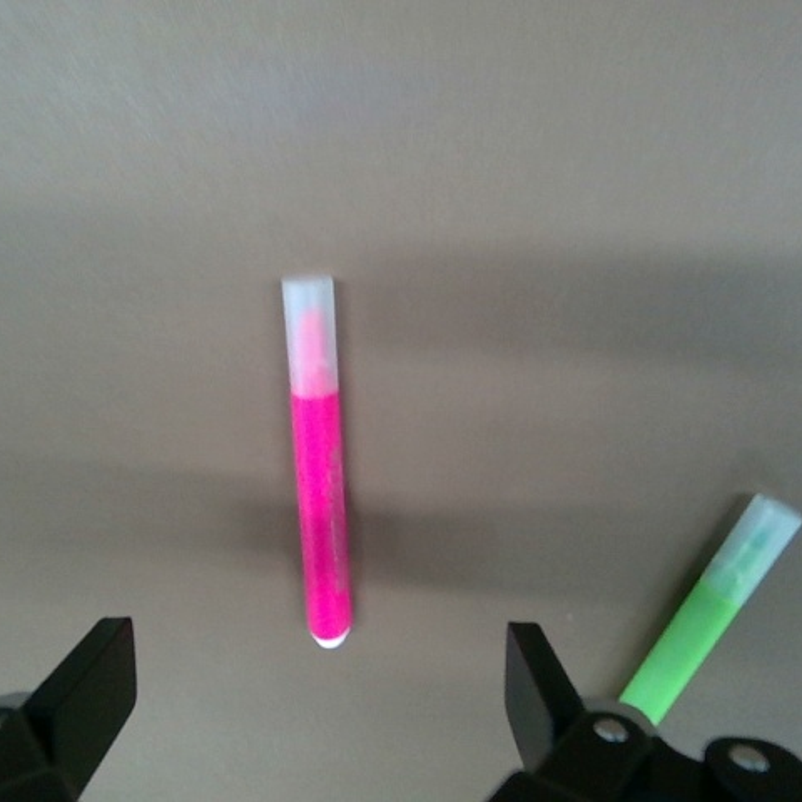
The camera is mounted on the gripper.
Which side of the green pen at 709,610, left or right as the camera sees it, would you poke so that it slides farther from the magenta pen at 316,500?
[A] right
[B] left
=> [B] left
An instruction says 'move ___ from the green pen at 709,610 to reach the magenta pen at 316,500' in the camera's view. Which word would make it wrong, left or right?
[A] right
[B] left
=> [A] right
